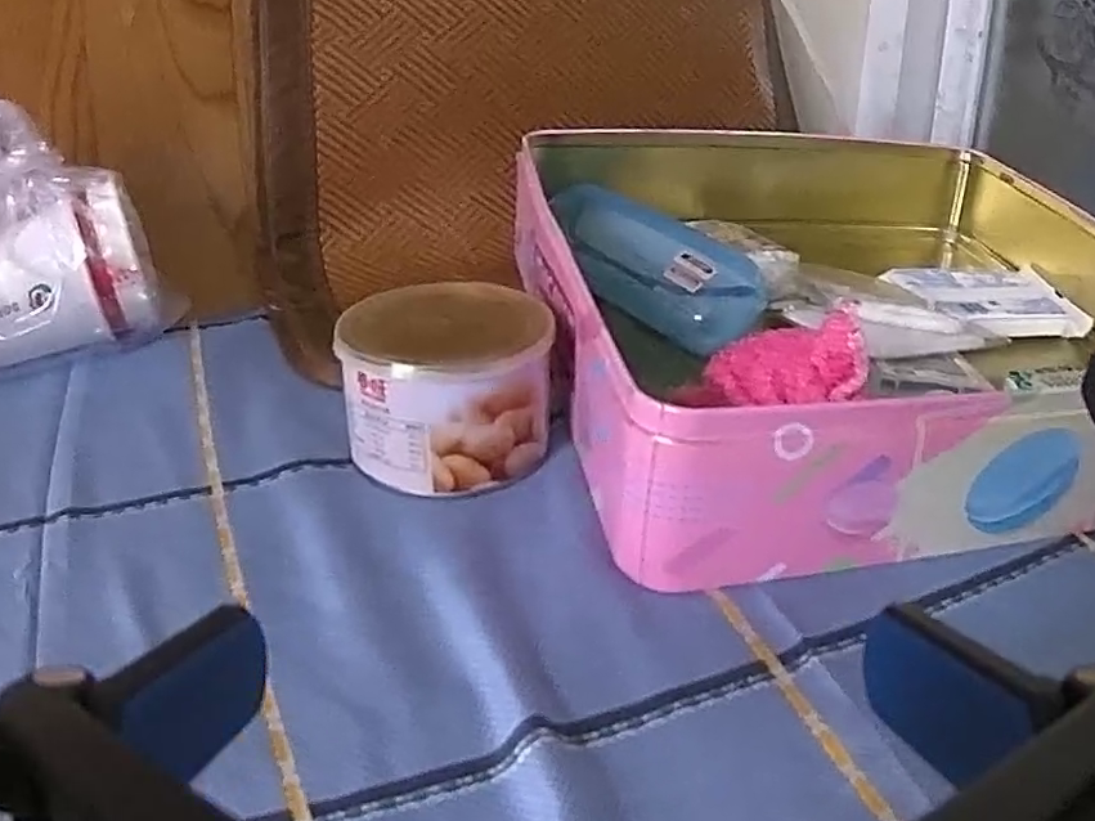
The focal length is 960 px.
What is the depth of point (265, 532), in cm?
33.4
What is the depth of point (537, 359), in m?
0.354
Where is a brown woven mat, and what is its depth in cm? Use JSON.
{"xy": [517, 75], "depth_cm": 55.7}
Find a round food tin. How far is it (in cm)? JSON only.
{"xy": [447, 390], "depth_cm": 33.8}
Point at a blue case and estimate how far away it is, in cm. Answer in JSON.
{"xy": [665, 268], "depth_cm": 45.0}
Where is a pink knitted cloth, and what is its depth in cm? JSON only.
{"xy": [781, 368], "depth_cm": 34.9}
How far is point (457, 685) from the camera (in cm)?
27.4
